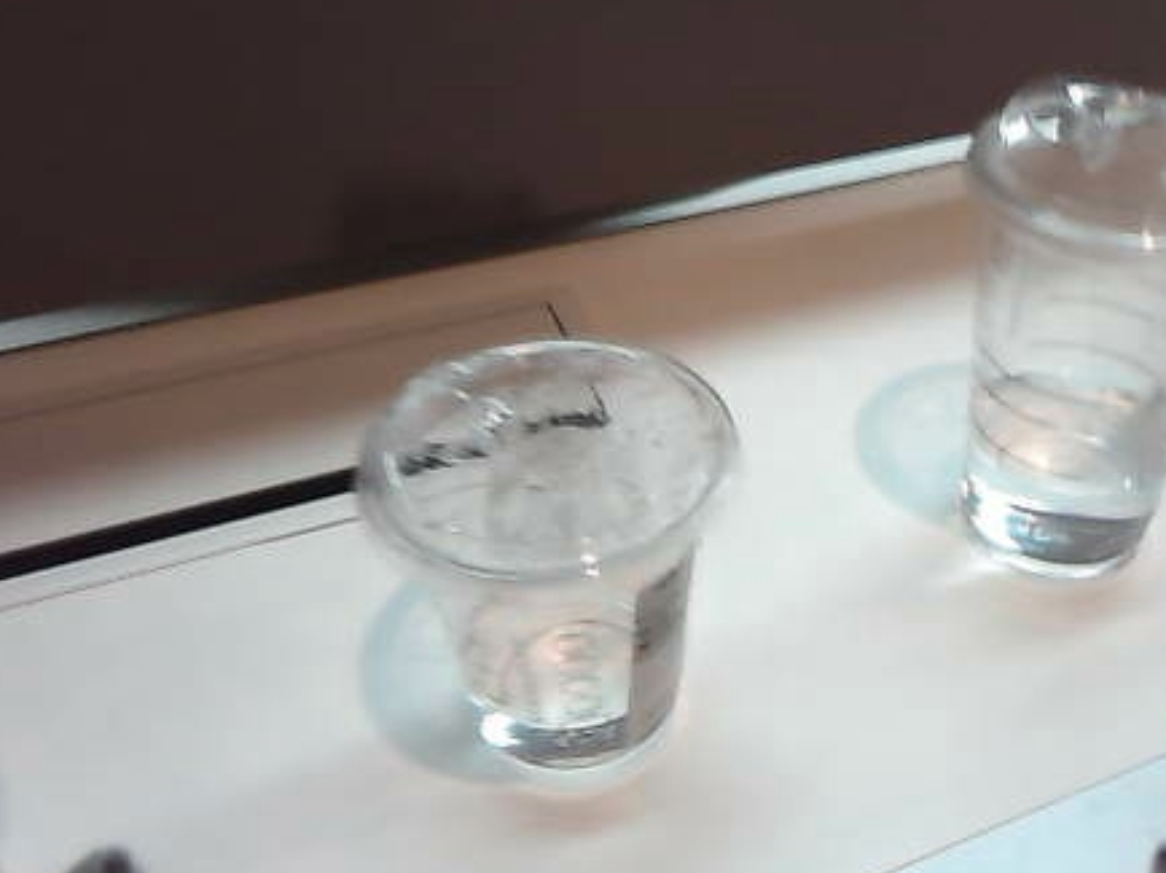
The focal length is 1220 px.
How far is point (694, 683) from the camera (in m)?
0.383
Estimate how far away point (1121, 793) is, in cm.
32.9
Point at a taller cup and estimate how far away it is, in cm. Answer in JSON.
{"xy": [1135, 205], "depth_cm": 33.5}
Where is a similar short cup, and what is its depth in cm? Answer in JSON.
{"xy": [544, 476], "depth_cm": 30.0}
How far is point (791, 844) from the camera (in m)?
0.340
